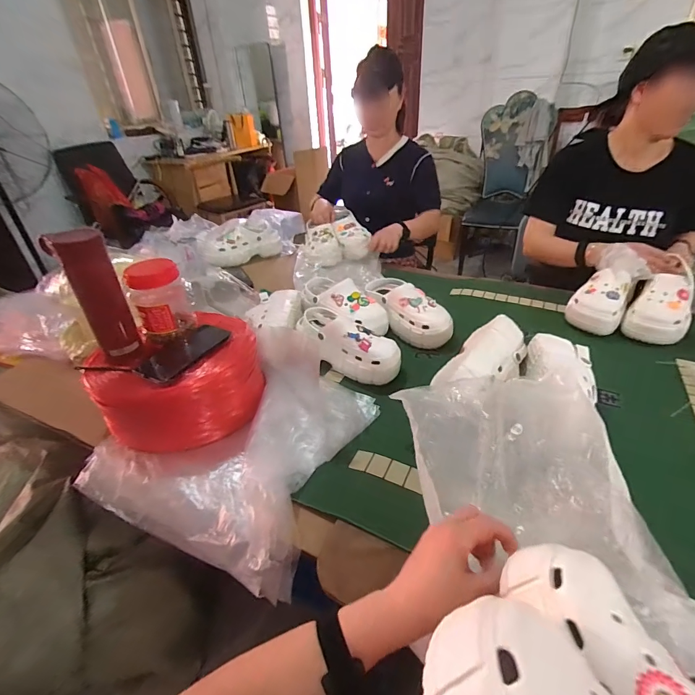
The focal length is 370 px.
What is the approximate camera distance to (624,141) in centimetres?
106.7

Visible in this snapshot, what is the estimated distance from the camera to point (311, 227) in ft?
4.540

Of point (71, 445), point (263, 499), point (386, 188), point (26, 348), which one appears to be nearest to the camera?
point (263, 499)

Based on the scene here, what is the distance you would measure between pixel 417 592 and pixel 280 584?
25.8 cm

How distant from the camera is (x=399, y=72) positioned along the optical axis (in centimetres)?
136.1

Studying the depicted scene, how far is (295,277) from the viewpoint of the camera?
3.615 ft

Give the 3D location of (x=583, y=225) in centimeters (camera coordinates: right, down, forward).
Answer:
(73.3, -37.8, 116.1)

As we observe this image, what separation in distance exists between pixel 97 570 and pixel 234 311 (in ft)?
2.288

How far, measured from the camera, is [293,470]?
22.99 inches

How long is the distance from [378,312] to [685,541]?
0.645m

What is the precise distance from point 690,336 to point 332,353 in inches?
32.82

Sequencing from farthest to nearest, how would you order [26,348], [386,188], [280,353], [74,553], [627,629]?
[386,188] → [74,553] → [26,348] → [280,353] → [627,629]

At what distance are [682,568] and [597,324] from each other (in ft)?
1.884

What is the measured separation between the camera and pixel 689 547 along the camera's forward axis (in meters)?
0.490

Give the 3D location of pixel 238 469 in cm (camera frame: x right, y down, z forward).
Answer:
(-17.3, 19.2, 59.1)

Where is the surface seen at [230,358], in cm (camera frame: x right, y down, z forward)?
(-20.5, 1.9, 65.7)

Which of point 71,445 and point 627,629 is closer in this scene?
point 627,629

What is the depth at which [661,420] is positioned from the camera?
68.3cm

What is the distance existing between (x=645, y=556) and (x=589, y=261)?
0.865m

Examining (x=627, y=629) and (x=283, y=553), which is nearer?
(x=627, y=629)

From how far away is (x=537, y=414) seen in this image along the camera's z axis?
0.524m

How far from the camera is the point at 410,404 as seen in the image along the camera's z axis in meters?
0.572

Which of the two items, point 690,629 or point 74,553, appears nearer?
point 690,629
